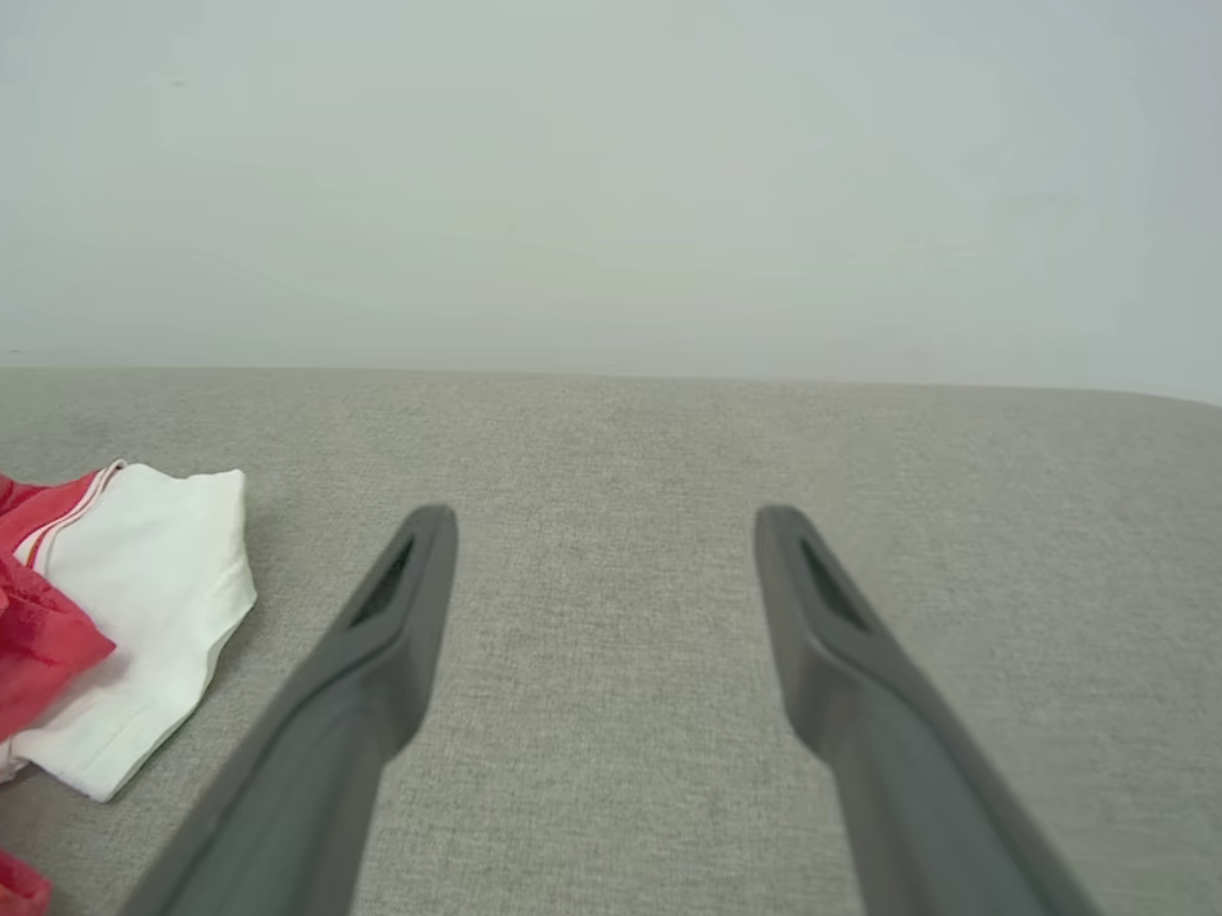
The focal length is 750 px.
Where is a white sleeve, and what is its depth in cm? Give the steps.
Position in the image: (148, 555)
Edges: (44, 768), (207, 475)
Span in the image = sqrt((207 - 44)^2 + (768 - 475)^2) = 335 px
True span: about 13.0 cm
Distance = focal length * true span / span in the image = 750 * 13.0 / 335 = 29.1 cm
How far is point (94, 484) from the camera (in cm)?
34.5
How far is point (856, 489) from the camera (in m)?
0.36
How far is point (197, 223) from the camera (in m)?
0.61
